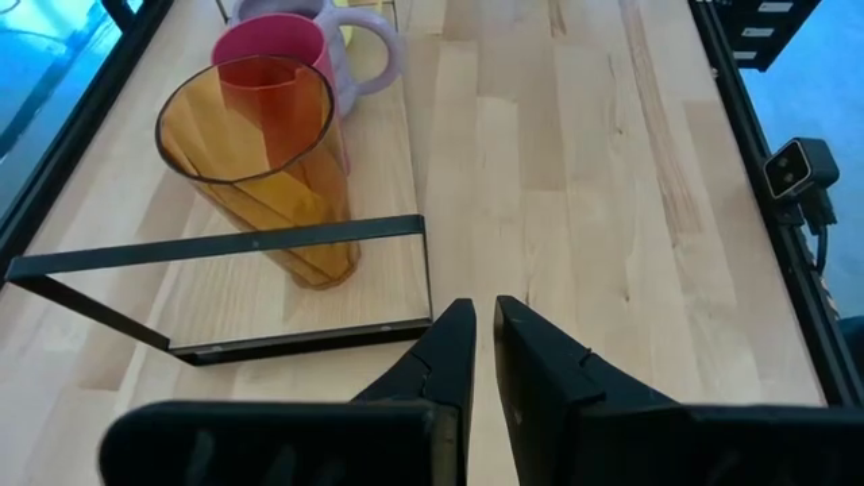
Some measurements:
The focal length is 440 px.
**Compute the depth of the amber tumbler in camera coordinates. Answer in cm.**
approx. 26.2cm

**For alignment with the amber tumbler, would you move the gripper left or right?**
left

